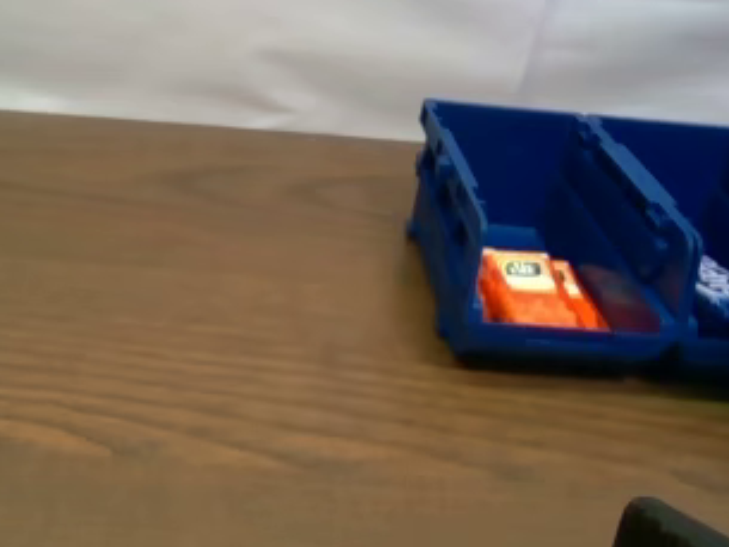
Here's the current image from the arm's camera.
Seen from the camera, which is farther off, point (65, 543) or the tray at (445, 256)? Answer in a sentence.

I'd go with the tray at (445, 256).

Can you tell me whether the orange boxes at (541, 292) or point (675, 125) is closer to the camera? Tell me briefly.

Should be the orange boxes at (541, 292).

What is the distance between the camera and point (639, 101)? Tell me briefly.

24.8 in, roughly.

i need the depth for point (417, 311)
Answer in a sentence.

The camera is 17.2 in from point (417, 311).

